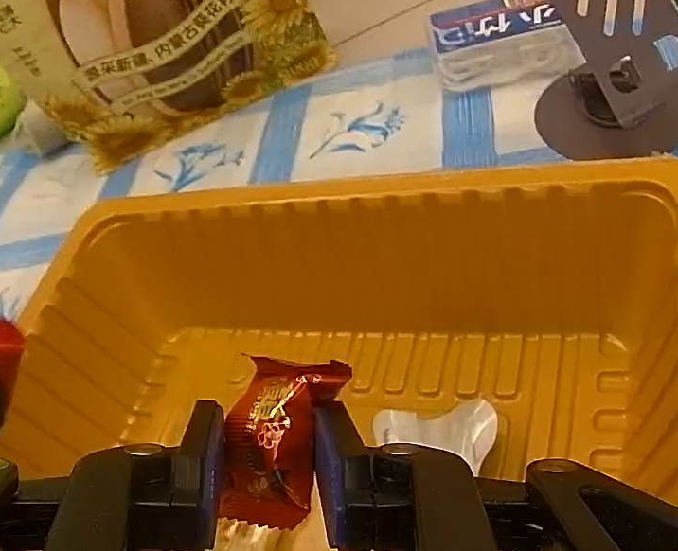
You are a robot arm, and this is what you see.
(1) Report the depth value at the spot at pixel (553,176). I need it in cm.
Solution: 23.9 cm
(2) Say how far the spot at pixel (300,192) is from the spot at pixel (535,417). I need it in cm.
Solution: 12.6 cm
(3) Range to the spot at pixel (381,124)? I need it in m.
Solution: 0.405 m
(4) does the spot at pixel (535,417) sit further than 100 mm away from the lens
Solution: yes
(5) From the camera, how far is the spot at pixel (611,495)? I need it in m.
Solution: 0.083 m
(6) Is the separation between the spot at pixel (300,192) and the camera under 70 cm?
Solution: yes
